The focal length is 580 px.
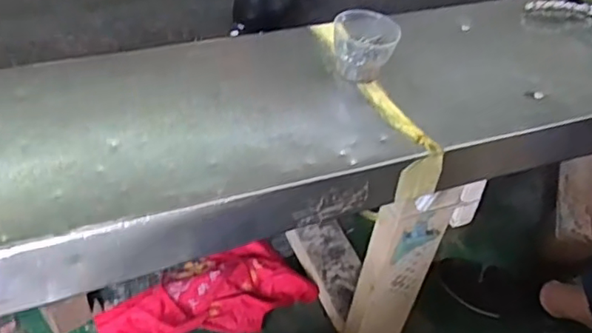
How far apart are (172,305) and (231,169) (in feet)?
2.451

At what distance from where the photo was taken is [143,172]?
0.474 metres

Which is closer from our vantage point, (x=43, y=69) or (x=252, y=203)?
(x=252, y=203)

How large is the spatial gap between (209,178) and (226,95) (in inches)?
4.17

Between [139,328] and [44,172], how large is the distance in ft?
2.407

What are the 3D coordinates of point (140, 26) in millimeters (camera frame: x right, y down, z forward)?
(-186, -168, 699)

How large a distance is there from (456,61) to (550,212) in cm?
83.8

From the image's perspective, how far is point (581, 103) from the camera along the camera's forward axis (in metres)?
0.597

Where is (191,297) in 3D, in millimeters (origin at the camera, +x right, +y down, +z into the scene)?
(-209, 262, 1155)

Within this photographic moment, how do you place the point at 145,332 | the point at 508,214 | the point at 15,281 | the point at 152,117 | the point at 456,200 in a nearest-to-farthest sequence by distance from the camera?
the point at 15,281, the point at 152,117, the point at 456,200, the point at 145,332, the point at 508,214

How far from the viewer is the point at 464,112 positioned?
57.5cm

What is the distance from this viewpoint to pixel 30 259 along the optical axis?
405 mm

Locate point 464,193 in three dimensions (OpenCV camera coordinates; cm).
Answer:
(23.6, 3.8, 82.6)

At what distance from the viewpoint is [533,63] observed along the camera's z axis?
670 millimetres

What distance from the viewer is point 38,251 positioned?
405 mm

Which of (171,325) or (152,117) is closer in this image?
(152,117)

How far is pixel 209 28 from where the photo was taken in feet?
2.318

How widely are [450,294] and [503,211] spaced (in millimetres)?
545

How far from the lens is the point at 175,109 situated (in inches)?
20.63

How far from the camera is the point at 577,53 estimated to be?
0.730 meters

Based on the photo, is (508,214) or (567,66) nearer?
(567,66)

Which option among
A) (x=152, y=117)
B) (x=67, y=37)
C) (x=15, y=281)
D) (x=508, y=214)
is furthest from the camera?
(x=508, y=214)

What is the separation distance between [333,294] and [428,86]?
0.612 metres
